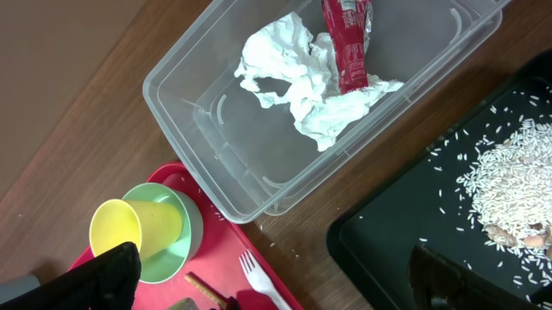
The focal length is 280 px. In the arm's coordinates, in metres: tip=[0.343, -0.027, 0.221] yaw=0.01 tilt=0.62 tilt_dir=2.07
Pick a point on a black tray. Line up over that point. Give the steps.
Black tray: pixel (374, 235)
Going straight down, the gripper lands at: (339, 207)
Offset right in the picture ≈ 0.038 m
Offset up in the picture ≈ -0.027 m
Picture right, in the arm's axes = (cos(yaw), sin(yaw)) = (cos(0.01), sin(0.01)) = (1.000, 0.010)
Picture up, in the arm's axes = (-sin(yaw), cos(yaw)) = (-0.010, 1.000)
Move = offset right × picture right + offset up × picture up = 0.038 × (1.000, 0.010) + (-0.027) × (-0.010, 1.000) = (0.038, -0.027) m
New position = tip + move = (0.343, -0.027) + (0.038, -0.027) = (0.381, -0.054) m
Length of the move = √(0.038² + (-0.027)²) = 0.047 m
Lined up to begin with (within 0.02 m)? 0.047 ≥ 0.02, so no
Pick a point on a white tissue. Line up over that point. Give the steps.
White tissue: pixel (277, 58)
Going straight down, the gripper lands at: (339, 207)
Offset right in the picture ≈ -0.053 m
Offset up in the picture ≈ 0.153 m
Picture right, in the arm's axes = (cos(yaw), sin(yaw)) = (cos(0.01), sin(0.01)) = (1.000, 0.010)
Picture up, in the arm's axes = (-sin(yaw), cos(yaw)) = (-0.010, 1.000)
Move = offset right × picture right + offset up × picture up = -0.053 × (1.000, 0.010) + 0.153 × (-0.010, 1.000) = (-0.055, 0.152) m
New position = tip + move = (0.343, -0.027) + (-0.055, 0.152) = (0.288, 0.125) m
Length of the move = √((-0.055)² + 0.152²) = 0.162 m
Lined up to begin with (within 0.02 m)? 0.162 ≥ 0.02, so no
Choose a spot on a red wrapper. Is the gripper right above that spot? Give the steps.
Red wrapper: pixel (349, 25)
Going straight down, the gripper lands at: (339, 207)
Offset right in the picture ≈ 0.018 m
Offset up in the picture ≈ 0.193 m
Picture right, in the arm's axes = (cos(yaw), sin(yaw)) = (cos(0.01), sin(0.01)) = (1.000, 0.010)
Picture up, in the arm's axes = (-sin(yaw), cos(yaw)) = (-0.010, 1.000)
Move = offset right × picture right + offset up × picture up = 0.018 × (1.000, 0.010) + 0.193 × (-0.010, 1.000) = (0.016, 0.193) m
New position = tip + move = (0.343, -0.027) + (0.016, 0.193) = (0.359, 0.166) m
Length of the move = √(0.016² + 0.193²) = 0.194 m
Lined up (within 0.02 m)? 0.194 ≥ 0.02, so no
